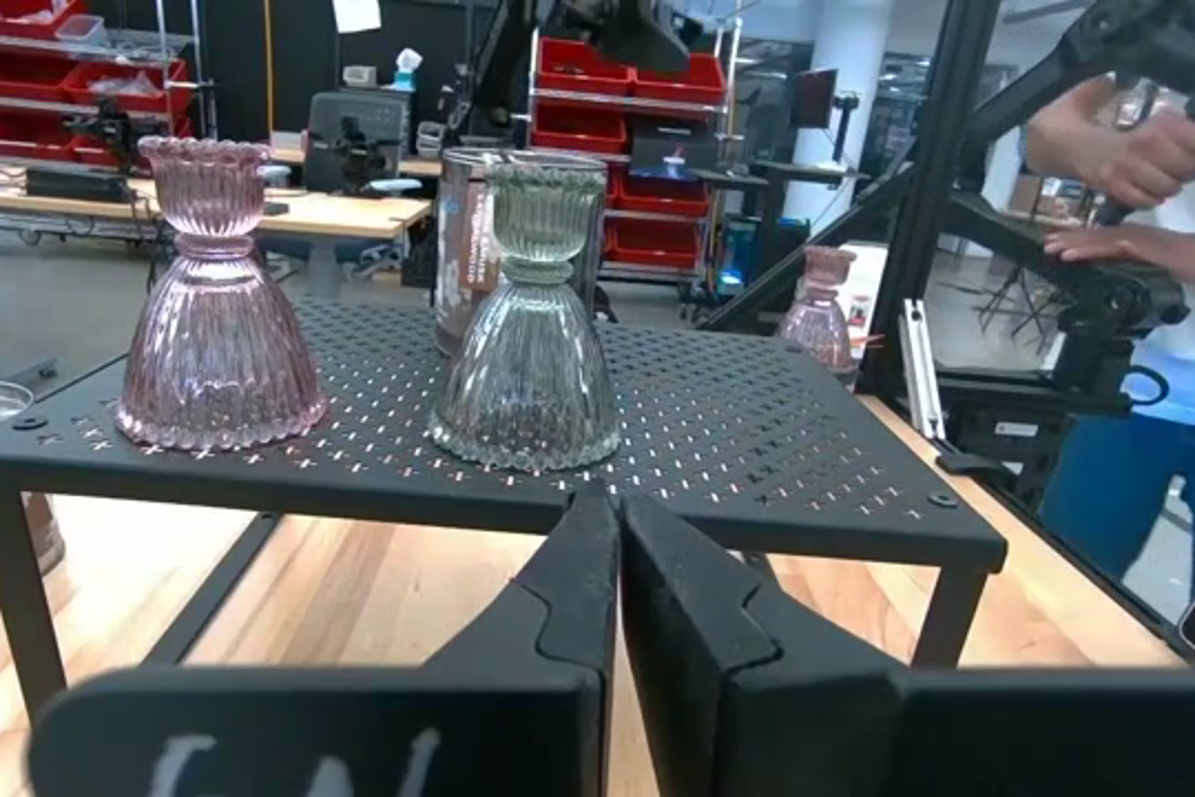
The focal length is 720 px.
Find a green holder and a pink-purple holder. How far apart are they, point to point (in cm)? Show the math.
Green holder: at (530, 322), depth ≈ 23.2 cm
Pink-purple holder: at (213, 299), depth ≈ 22.2 cm
Offset in the image plane ≈ 9.8 cm
Depth offset = 23.2 − 22.2 = 1.0 cm
Total distance = √(offset in the image plane² + depth offset²) = √(9.8² + 1.0²) = 9.9 cm
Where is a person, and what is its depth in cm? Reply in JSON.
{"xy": [1169, 264], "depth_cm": 70.4}
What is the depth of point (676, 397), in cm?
30.1
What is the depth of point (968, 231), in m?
0.746
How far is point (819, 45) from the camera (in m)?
3.647
